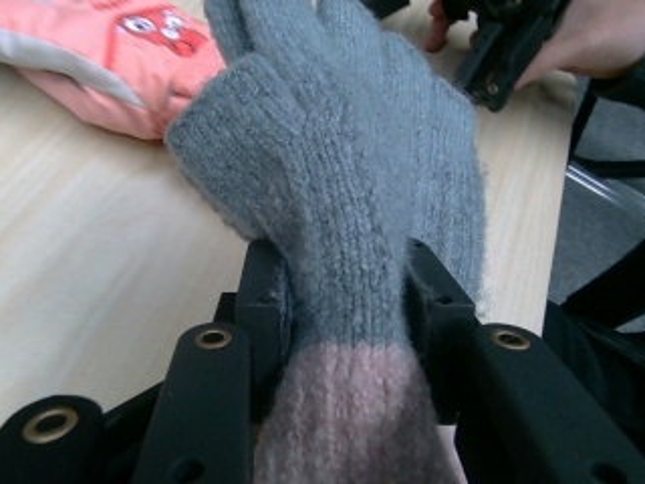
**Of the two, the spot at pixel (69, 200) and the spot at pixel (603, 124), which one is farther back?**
spot at pixel (603, 124)

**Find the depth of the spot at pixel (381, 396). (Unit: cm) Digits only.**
7.8

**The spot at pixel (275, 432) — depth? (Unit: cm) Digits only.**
8.0

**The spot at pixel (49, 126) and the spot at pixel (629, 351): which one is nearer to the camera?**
spot at pixel (49, 126)

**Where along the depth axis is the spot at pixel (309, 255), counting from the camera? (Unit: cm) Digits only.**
9.0

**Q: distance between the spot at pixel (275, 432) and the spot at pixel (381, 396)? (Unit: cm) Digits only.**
2.1

